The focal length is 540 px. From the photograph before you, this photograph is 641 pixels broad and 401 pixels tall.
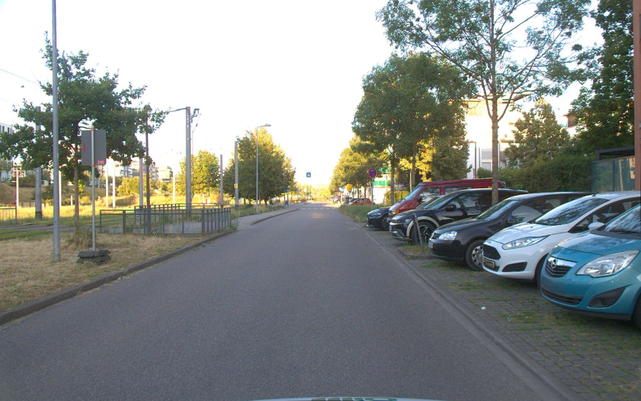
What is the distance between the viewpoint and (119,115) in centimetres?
1425

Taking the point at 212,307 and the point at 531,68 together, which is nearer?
the point at 212,307

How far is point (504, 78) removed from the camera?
16.4 metres

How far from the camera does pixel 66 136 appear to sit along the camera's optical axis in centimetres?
1384

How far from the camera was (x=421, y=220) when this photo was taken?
16.1 m

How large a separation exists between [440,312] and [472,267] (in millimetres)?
4173

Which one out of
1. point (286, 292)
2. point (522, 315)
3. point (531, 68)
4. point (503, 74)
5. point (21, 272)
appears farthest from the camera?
point (531, 68)

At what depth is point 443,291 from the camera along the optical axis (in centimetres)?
870

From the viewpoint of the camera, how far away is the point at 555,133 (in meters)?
59.4

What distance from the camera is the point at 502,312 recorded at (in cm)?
706

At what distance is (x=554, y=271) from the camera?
6.55 meters

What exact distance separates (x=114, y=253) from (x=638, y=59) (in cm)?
1654

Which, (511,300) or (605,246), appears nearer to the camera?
(605,246)

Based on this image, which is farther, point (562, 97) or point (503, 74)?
point (562, 97)

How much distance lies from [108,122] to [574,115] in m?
20.7

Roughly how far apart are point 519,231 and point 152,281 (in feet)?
21.8

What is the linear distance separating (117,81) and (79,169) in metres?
2.62

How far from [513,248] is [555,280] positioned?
2.10 meters

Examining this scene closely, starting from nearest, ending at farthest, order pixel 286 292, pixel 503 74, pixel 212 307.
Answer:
pixel 212 307
pixel 286 292
pixel 503 74

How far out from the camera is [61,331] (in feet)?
20.9

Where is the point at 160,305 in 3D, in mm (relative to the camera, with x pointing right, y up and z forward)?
(-2386, -1486, 7765)

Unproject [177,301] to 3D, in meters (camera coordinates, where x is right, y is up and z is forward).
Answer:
(-2.22, -1.48, 8.02)

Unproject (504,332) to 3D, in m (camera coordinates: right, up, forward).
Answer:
(2.01, -1.44, 6.05)
